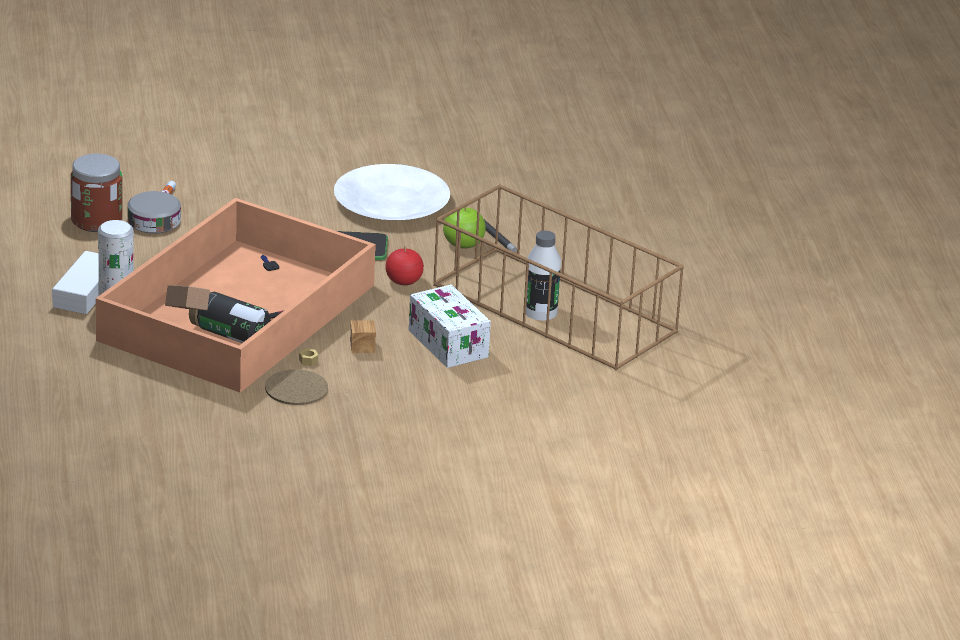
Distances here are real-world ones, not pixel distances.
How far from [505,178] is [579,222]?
385mm

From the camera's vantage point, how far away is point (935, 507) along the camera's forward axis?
4.942 metres

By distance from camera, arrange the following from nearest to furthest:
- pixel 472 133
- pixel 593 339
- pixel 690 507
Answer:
pixel 690 507
pixel 593 339
pixel 472 133

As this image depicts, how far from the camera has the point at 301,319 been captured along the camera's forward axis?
5220 mm

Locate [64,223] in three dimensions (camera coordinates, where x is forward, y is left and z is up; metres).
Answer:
(5.525, 0.664, 0.154)

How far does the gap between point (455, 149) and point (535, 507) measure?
107.3cm

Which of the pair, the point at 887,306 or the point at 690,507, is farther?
the point at 887,306

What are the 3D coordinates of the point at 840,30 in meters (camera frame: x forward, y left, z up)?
(6.271, -0.654, 0.525)

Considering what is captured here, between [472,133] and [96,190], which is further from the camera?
[472,133]

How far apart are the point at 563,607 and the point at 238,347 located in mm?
705

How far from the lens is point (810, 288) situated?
5.462 metres

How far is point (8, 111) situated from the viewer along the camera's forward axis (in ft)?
19.173

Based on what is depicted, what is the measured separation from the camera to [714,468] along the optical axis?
5.002 m

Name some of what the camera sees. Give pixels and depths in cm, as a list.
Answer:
- cube [363, 336]: 521.4 cm
- nut [308, 357]: 518.4 cm

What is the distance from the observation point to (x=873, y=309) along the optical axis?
5415 millimetres

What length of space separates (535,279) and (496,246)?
0.080 meters

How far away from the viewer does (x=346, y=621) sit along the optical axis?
4635 millimetres

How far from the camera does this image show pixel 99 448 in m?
4.968
